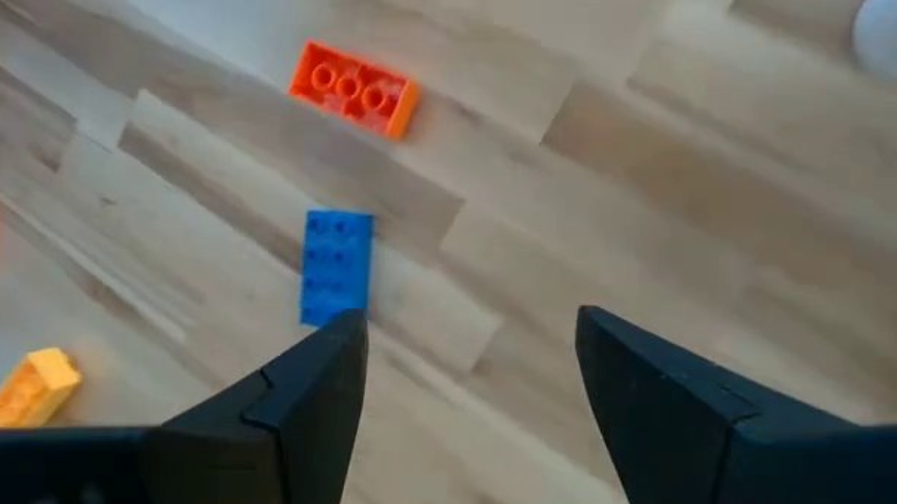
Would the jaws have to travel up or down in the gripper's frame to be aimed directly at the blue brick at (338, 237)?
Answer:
down
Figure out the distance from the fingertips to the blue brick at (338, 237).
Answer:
16.2 centimetres
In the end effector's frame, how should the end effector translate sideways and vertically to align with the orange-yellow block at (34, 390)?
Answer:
left 28.2 centimetres, down 15.2 centimetres
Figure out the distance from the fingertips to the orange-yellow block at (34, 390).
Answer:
36.5 centimetres
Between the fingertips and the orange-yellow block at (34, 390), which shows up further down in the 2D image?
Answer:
the orange-yellow block at (34, 390)
